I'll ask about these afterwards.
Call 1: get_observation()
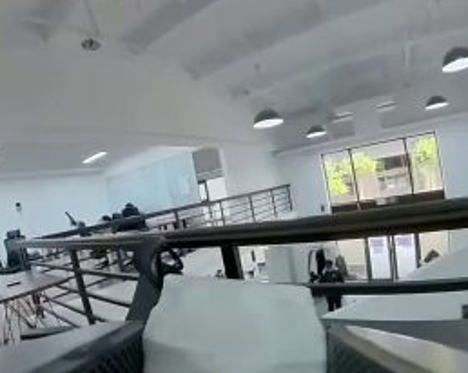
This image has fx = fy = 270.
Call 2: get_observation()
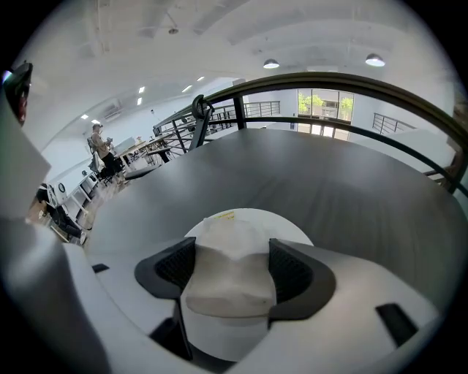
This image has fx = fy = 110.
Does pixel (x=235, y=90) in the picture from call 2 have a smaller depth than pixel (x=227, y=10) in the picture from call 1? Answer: Yes.
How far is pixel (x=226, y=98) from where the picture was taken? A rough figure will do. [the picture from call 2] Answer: 0.6 meters.
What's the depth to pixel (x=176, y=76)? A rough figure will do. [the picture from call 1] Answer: 5.0 meters.
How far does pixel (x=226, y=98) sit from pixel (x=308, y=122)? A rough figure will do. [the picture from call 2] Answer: 0.5 meters.
